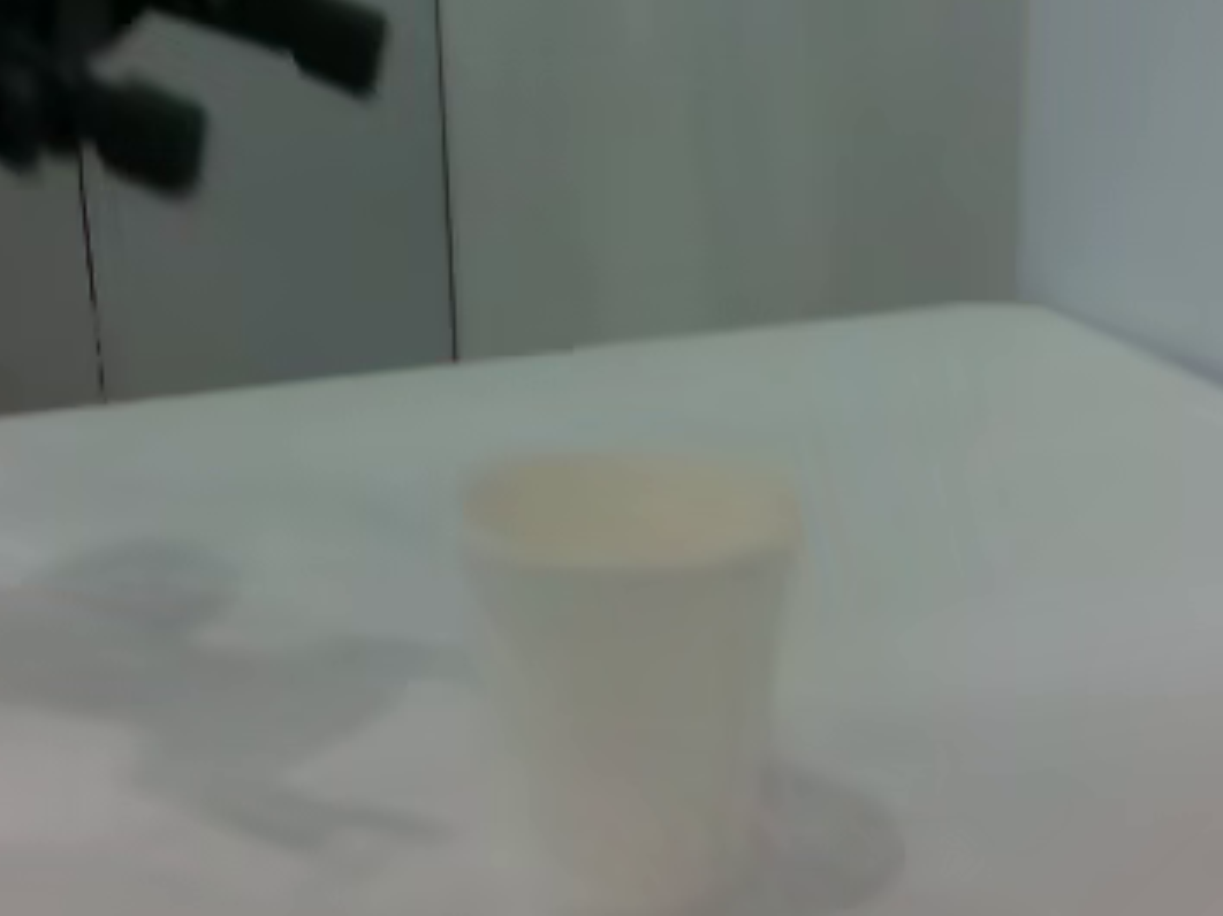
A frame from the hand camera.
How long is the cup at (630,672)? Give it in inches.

3.8

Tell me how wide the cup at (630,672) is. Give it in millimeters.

58

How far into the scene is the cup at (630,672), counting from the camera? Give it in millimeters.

405

